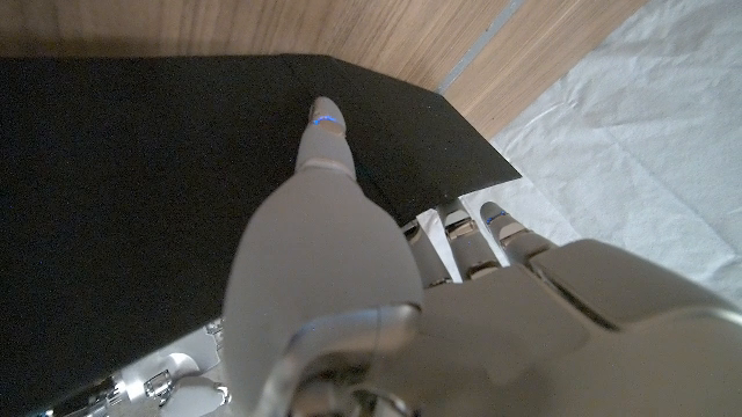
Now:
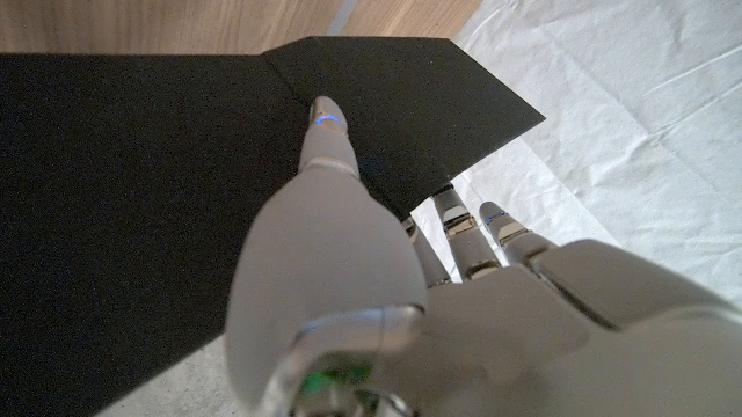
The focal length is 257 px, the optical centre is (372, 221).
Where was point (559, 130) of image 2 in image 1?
[624, 233]
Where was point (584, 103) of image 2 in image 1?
[655, 210]
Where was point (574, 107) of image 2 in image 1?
[642, 212]
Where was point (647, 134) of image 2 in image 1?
[735, 256]
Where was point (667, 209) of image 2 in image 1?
out of view
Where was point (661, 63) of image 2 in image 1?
out of view
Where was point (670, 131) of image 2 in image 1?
out of view
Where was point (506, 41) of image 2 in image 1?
[563, 136]
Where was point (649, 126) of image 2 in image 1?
[737, 248]
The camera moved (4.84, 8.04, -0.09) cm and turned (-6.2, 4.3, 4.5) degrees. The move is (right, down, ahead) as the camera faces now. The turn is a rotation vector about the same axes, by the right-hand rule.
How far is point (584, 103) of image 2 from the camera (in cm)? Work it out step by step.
Match in image 1: (655, 210)
Lens distortion: small, but non-square pixels can throw off triangulation
Depth ≈ 39.5 cm
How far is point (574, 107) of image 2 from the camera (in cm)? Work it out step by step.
Match in image 1: (642, 212)
Lens distortion: small, but non-square pixels can throw off triangulation
Depth ≈ 40.3 cm
